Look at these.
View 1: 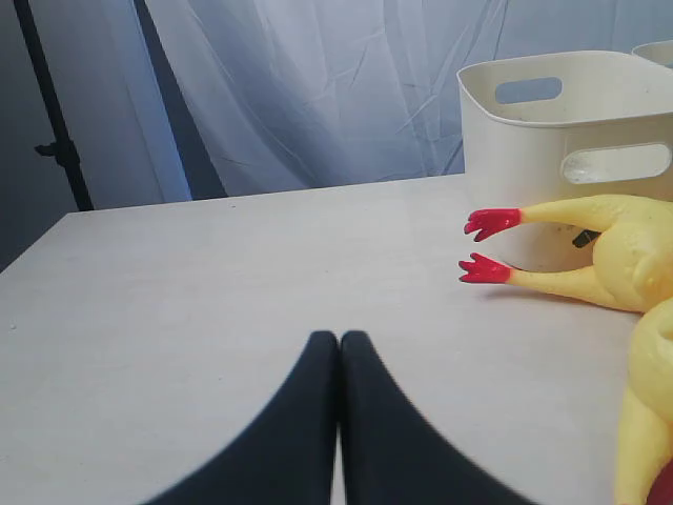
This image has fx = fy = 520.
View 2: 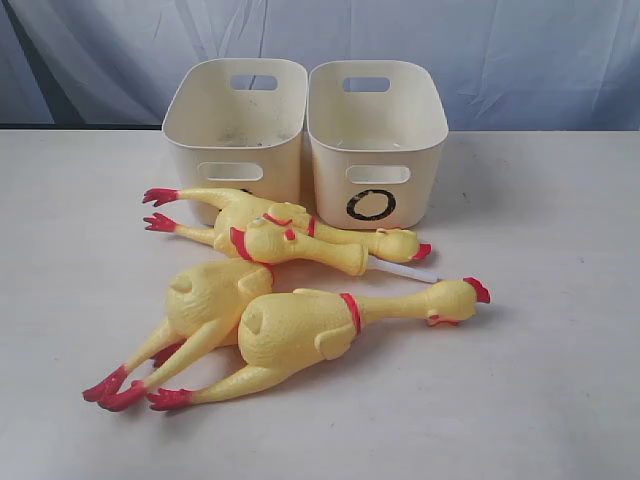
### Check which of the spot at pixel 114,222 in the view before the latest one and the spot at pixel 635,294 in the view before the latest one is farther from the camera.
the spot at pixel 114,222 in the view before the latest one

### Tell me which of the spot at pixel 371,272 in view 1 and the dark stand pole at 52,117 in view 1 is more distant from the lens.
the dark stand pole at 52,117 in view 1

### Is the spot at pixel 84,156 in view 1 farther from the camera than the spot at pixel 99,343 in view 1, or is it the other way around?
the spot at pixel 84,156 in view 1

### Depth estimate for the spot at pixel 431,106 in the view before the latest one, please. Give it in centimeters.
~79.5 centimetres

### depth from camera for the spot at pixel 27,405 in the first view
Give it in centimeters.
~40.0 centimetres

